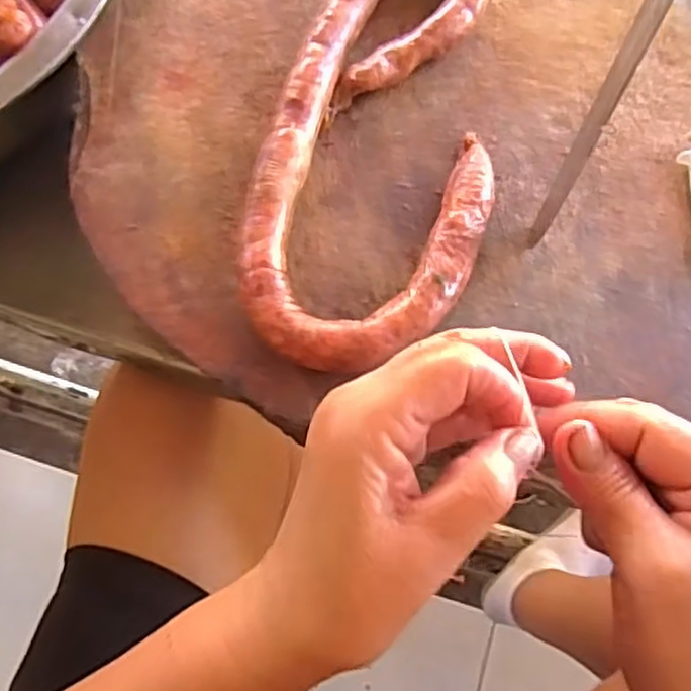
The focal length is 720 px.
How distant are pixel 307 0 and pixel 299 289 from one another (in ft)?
0.64

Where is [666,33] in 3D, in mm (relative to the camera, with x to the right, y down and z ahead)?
(198, -193, 431)

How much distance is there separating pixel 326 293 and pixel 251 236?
0.05m

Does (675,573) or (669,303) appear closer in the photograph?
(675,573)

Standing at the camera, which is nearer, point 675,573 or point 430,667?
point 675,573

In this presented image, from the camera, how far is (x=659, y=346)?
1.235 feet

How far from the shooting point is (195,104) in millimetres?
426

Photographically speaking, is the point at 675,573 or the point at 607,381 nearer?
the point at 675,573

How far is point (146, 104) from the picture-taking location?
16.86 inches

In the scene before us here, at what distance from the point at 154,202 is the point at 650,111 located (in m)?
0.29

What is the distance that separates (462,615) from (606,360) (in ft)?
2.47

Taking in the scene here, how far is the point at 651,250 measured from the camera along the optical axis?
0.39 m

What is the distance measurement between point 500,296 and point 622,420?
14.2 centimetres

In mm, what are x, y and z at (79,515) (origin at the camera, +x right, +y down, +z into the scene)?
(-181, 115, 509)

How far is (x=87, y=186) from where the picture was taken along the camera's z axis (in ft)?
1.35

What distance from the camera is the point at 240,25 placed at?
0.44 metres

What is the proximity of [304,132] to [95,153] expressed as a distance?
12.3cm

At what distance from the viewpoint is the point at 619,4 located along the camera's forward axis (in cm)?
43.7

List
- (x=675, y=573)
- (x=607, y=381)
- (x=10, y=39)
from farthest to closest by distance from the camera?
1. (x=10, y=39)
2. (x=607, y=381)
3. (x=675, y=573)

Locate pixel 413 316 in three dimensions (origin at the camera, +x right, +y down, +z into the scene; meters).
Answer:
(0.035, -0.015, 0.362)

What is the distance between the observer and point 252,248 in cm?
37.4

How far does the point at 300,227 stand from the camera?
395 mm

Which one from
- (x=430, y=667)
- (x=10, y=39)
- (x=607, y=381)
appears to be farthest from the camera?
(x=430, y=667)
